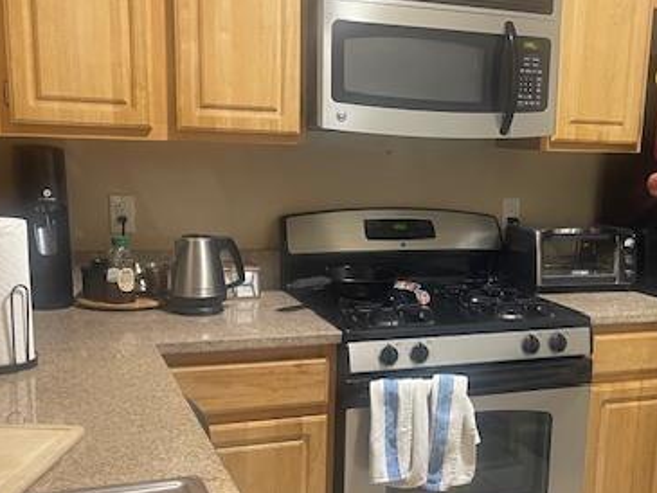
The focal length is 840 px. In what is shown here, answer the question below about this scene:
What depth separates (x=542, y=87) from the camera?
8.07 ft

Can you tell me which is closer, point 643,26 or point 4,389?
point 4,389

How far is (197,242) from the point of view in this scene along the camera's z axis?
89.9 inches

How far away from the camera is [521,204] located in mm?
2940

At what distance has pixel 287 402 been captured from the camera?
6.97ft

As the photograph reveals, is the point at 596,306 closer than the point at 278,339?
No

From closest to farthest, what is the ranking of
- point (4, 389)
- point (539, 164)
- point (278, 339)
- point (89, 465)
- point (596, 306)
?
point (89, 465) < point (4, 389) < point (278, 339) < point (596, 306) < point (539, 164)

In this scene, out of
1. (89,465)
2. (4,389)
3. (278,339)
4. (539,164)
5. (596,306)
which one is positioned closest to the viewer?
(89,465)

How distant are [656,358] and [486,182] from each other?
0.85m

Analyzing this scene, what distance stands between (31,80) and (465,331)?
123 centimetres

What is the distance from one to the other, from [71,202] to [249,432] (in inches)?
35.0

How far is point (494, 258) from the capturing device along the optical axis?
9.40 feet

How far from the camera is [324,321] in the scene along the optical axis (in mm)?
2246

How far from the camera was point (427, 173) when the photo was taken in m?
2.83

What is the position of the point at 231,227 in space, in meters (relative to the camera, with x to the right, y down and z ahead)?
(-0.30, -0.05, 2.65)

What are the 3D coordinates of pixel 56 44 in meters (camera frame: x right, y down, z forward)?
(-0.64, -0.48, 2.15)

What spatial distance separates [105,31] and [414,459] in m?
1.32

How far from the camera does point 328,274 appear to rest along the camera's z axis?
2.65 m

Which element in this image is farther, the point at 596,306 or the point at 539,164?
the point at 539,164

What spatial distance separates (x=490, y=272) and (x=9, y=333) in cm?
169

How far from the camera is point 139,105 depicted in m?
2.23

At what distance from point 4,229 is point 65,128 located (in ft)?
2.11

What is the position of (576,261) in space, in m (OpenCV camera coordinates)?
(0.84, 0.05, 2.75)
